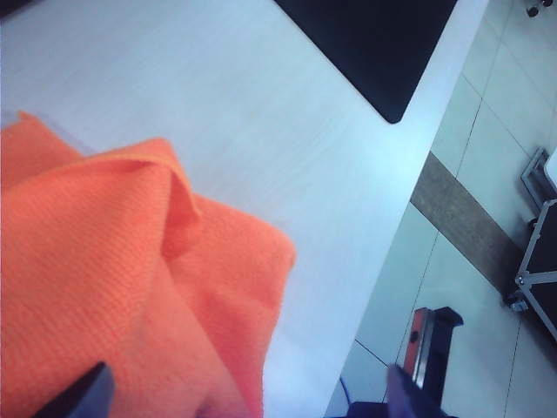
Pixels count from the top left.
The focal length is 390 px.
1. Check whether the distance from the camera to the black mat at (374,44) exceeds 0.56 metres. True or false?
False
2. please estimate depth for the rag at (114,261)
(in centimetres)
It's roughly 12.6 centimetres from the lens.
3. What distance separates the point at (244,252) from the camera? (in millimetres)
Close to 263 millimetres.
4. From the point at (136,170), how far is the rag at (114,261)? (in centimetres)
roughly 4.7 centimetres
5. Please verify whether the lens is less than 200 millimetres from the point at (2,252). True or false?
True
